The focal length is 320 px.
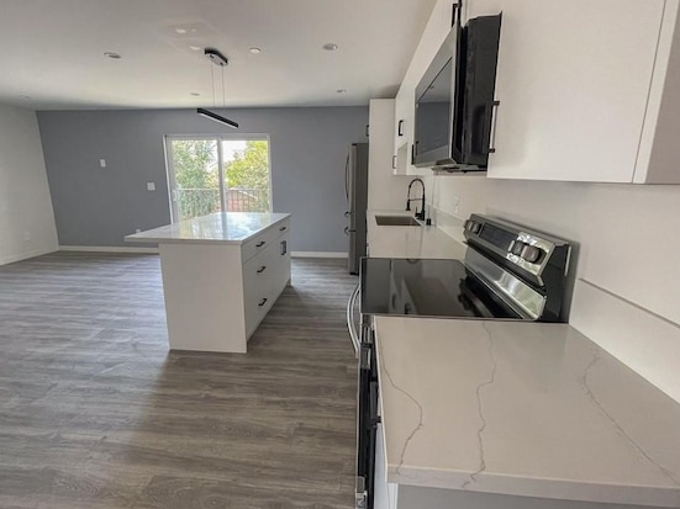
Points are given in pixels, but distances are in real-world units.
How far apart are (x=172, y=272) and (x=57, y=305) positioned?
2.00m

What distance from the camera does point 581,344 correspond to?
816mm

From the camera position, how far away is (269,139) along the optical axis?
486 cm

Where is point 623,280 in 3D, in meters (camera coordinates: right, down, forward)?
(0.65, 0.06, 0.74)

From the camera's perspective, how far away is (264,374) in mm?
2166

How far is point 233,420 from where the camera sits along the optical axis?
69.2 inches

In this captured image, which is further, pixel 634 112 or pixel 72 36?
pixel 72 36

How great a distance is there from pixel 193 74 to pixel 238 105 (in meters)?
1.47

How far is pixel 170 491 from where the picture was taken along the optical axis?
138cm

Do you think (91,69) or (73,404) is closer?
(73,404)

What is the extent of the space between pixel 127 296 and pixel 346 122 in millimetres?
3697

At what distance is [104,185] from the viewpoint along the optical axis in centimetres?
524

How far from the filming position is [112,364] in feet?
7.45

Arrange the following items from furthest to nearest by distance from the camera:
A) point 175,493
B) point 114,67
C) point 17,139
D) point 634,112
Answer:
point 17,139
point 114,67
point 175,493
point 634,112

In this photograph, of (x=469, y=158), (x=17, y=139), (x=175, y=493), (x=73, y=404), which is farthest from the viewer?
(x=17, y=139)

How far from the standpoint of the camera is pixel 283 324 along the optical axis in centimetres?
287

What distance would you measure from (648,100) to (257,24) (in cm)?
234

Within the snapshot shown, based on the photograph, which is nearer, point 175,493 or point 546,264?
point 546,264

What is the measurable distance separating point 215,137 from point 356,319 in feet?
13.9

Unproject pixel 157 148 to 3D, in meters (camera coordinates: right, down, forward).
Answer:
(-3.00, -1.75, 5.06)

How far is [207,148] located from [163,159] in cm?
77

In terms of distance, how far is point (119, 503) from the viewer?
52.1 inches

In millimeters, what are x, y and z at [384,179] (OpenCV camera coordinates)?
(553, -955, 3932)
